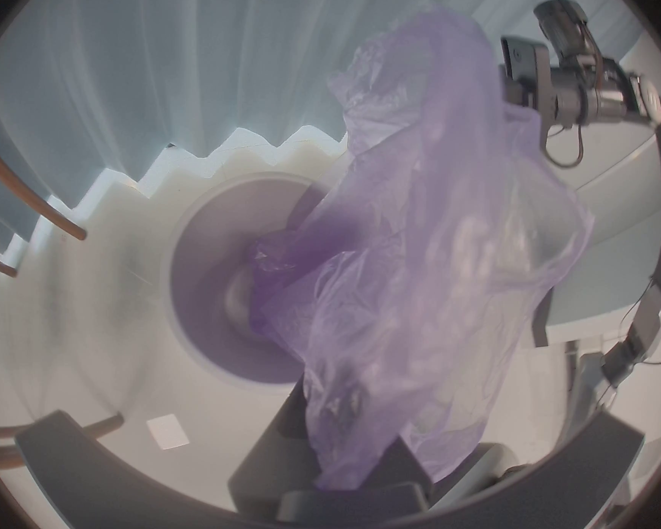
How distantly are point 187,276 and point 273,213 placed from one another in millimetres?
135

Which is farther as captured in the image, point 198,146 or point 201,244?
point 198,146

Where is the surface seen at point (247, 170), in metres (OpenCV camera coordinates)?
(-0.223, -0.252, 0.471)

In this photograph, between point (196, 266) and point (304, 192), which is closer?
point (196, 266)

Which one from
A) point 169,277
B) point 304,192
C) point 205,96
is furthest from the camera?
point 205,96

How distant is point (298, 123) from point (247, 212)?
0.434 m

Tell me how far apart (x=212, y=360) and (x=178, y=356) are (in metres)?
0.272

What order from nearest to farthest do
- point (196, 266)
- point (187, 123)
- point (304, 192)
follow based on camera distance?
point (196, 266) → point (304, 192) → point (187, 123)

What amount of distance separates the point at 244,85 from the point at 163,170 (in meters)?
0.302

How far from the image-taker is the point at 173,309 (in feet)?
0.445

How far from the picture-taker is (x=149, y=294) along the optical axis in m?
0.307

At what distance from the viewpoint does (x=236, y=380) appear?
0.138 m

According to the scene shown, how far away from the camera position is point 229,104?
35.0 cm

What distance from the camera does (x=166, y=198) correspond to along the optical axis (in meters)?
0.373

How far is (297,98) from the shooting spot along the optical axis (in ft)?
1.259

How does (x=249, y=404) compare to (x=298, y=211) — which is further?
(x=249, y=404)

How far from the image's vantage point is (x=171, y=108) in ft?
0.887

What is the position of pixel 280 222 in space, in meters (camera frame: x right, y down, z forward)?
(-0.071, -0.059, 0.272)

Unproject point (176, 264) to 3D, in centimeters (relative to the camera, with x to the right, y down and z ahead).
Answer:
(-14.3, 0.1, 15.2)

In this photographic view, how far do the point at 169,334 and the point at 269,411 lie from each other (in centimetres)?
24.7

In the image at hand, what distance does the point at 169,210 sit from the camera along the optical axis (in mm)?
370

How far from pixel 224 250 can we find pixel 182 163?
387 millimetres

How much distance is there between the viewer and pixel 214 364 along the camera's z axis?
13.5 cm
